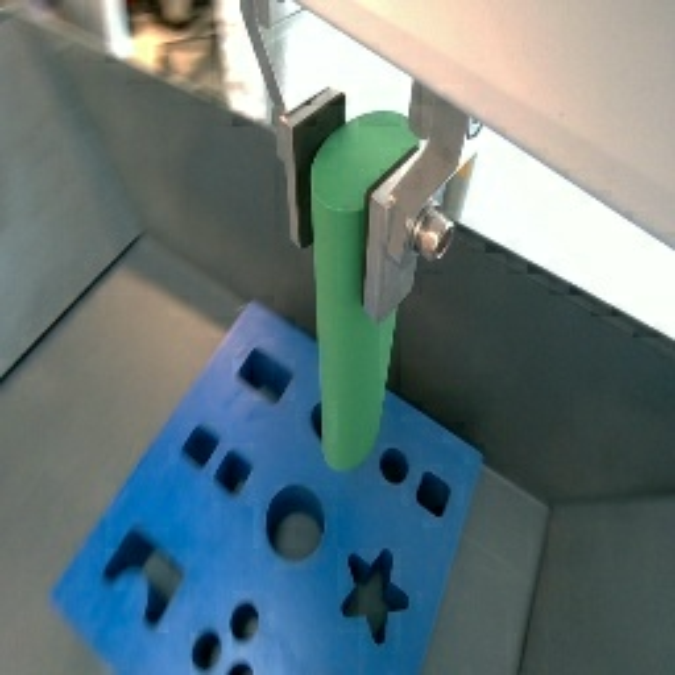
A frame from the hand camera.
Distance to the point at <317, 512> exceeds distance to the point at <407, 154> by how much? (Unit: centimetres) 18.9
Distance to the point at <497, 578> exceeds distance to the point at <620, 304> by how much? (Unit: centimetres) 5.3
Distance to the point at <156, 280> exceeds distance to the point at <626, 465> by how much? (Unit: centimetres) 15.2
